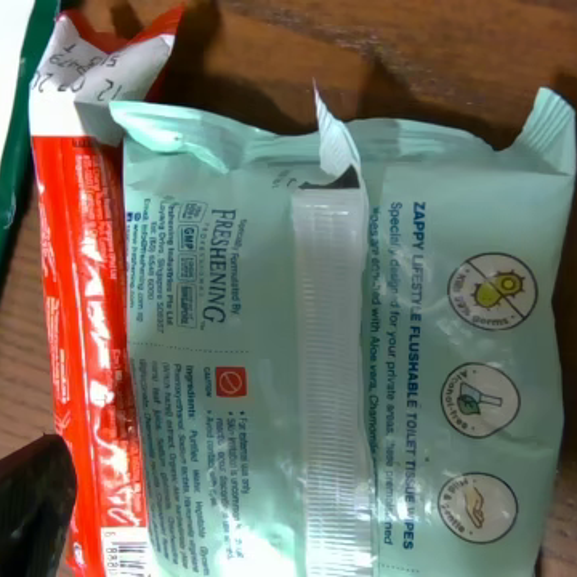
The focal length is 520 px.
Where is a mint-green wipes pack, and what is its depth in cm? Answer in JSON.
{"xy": [322, 371], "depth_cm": 8.3}
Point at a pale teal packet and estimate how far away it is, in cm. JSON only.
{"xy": [244, 221], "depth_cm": 8.5}
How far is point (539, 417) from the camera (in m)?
0.08
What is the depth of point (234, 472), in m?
0.09
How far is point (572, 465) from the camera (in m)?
0.10
